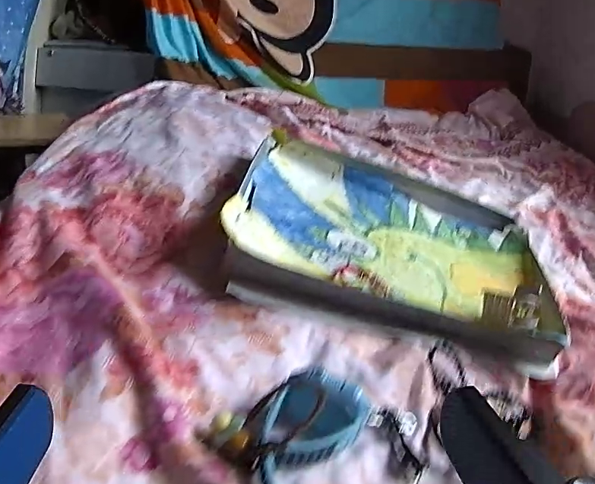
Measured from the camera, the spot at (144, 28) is 126.2 centimetres away.
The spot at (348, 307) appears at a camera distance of 38.8 centimetres.
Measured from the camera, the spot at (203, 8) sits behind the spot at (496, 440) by 131.1 centimetres.
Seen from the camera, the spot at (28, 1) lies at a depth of 91.0 centimetres.
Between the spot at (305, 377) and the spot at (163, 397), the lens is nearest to the spot at (163, 397).
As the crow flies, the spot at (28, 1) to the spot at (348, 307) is 109.1 centimetres.
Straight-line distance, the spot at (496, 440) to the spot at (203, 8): 158.0 centimetres.
